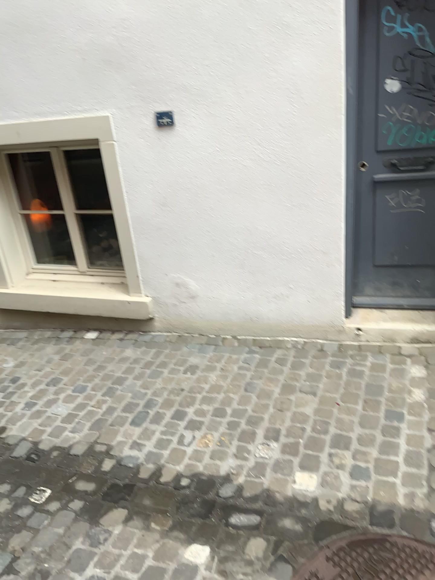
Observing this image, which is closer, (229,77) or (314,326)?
(229,77)

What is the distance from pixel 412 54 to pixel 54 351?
2829 millimetres

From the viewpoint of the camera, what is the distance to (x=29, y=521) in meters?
2.05

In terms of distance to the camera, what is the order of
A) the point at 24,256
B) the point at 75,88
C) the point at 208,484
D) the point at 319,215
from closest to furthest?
the point at 208,484 → the point at 319,215 → the point at 75,88 → the point at 24,256

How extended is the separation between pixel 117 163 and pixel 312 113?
46.8 inches

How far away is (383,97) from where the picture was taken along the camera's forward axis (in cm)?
249

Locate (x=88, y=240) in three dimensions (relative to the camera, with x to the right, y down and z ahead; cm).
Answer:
(-103, -35, 388)

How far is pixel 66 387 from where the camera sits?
2.96 metres

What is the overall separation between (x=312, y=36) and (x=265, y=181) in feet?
2.41

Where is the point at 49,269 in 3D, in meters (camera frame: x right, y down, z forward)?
(-1.34, -0.11, 3.90)

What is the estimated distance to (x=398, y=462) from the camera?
2066 millimetres

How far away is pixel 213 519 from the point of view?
6.40 feet

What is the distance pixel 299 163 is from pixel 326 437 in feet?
4.55

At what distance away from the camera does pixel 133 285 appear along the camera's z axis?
10.8 feet

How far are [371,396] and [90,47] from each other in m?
2.41

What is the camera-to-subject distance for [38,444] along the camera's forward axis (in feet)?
8.27

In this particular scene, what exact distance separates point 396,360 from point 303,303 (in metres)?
0.60

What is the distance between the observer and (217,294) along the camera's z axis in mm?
3047

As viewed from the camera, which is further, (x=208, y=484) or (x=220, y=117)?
(x=220, y=117)

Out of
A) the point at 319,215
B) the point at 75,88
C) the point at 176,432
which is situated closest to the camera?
the point at 176,432

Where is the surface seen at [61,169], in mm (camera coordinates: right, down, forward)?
(-1069, -783, 3330)

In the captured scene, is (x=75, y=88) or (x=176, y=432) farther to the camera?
(x=75, y=88)

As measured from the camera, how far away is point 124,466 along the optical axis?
2.29m
